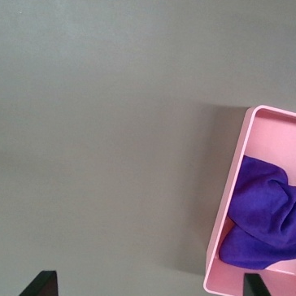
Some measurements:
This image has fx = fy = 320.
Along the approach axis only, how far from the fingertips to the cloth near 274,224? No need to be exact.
39 centimetres or so.
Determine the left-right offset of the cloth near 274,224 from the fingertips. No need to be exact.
Roughly 19 centimetres right.
